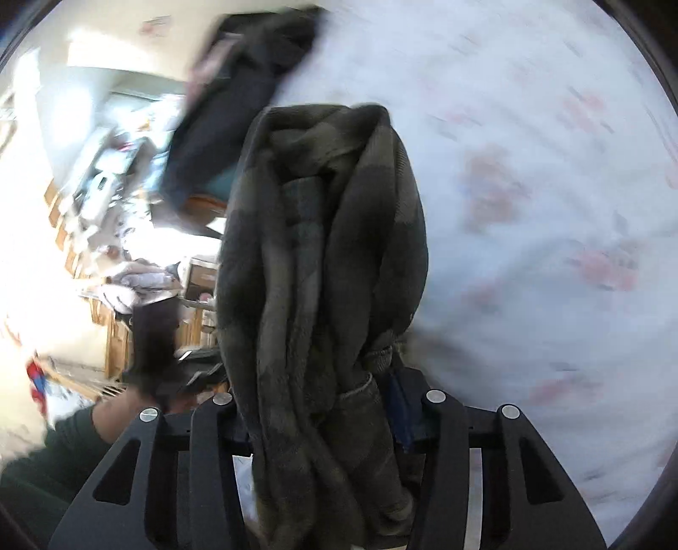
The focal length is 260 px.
**Question:** How far back from the lens is point (246, 413)?
**Answer:** 0.068 m.

**Question:** Camera-to-point (466, 303) range?
**Answer:** 0.159 m.

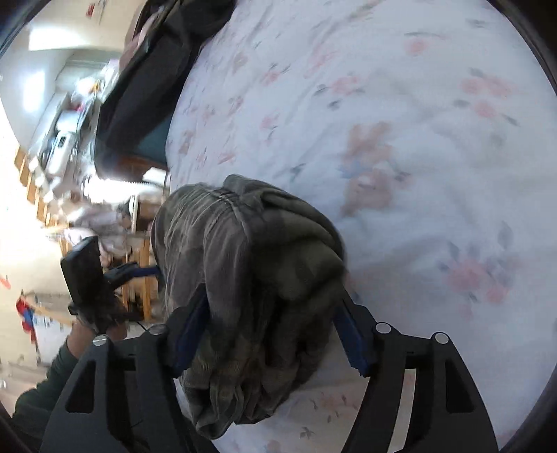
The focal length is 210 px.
**Question:** How far back from the lens is point (397, 152)?
**Answer:** 0.114 m.

**Question:** Camera-to-point (420, 166) range?
**Answer:** 0.102 m.

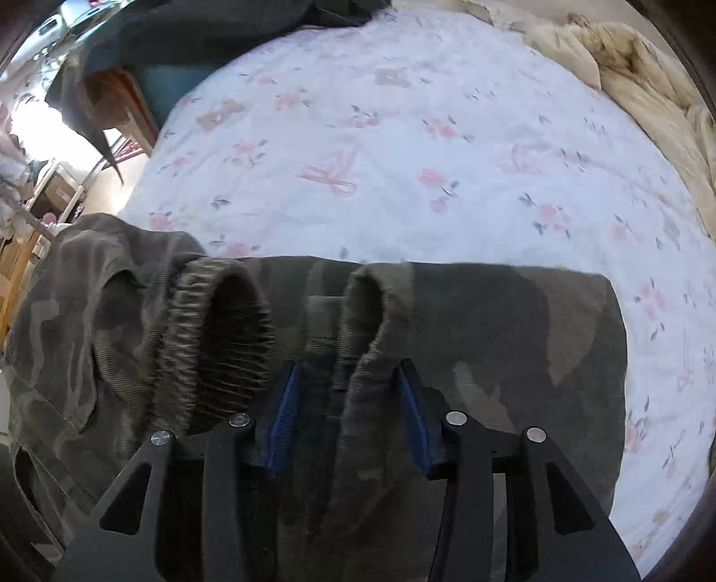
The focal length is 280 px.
**Question:** How far back from the lens is point (448, 180)?
**Answer:** 0.190 m.

**Question:** Camera-to-point (159, 119) range?
**Answer:** 0.245 m.

